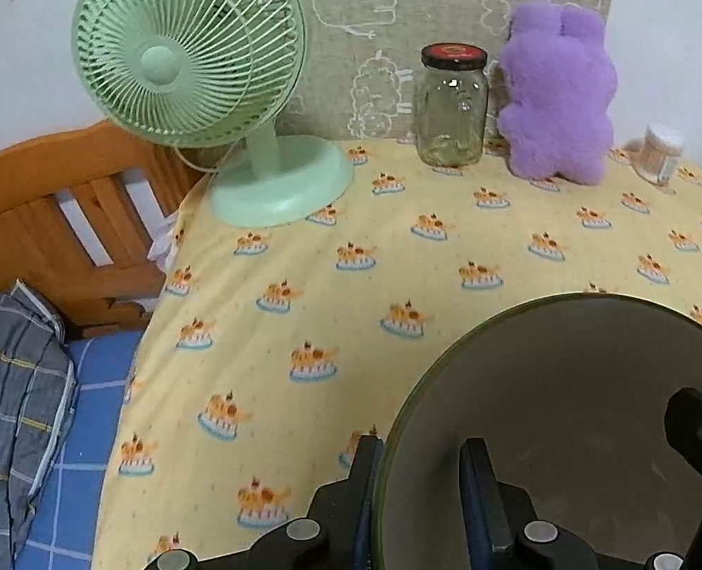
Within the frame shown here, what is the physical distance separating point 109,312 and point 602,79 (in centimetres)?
94.7

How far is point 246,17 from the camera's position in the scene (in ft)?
0.841

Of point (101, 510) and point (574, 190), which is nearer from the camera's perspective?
point (101, 510)

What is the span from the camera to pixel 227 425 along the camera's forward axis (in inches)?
11.80

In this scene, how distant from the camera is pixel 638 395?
0.356 feet

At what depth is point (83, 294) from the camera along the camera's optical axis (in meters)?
0.782

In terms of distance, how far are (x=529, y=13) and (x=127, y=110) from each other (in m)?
0.427

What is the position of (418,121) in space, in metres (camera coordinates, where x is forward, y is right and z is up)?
(0.477, 0.073, 0.195)

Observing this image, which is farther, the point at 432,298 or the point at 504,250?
the point at 504,250

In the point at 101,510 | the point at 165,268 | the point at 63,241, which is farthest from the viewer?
the point at 63,241

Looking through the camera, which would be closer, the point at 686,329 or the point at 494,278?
the point at 686,329

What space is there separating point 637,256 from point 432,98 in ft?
0.898

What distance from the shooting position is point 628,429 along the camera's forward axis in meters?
0.112

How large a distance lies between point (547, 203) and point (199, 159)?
0.475 m

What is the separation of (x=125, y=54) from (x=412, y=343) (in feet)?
1.083

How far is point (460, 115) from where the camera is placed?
429mm

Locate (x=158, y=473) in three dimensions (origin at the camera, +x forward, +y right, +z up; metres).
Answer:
(0.277, -0.150, -0.134)

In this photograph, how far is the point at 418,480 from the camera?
3.71 inches

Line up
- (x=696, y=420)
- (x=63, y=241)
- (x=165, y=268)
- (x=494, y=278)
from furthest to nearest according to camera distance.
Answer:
(x=63, y=241)
(x=165, y=268)
(x=494, y=278)
(x=696, y=420)

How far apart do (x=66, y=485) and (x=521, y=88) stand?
903mm

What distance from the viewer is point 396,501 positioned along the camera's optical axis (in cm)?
8.7

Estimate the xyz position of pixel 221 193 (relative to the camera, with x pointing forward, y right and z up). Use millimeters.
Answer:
(477, -152, 107)

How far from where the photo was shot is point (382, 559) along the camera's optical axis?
76 millimetres
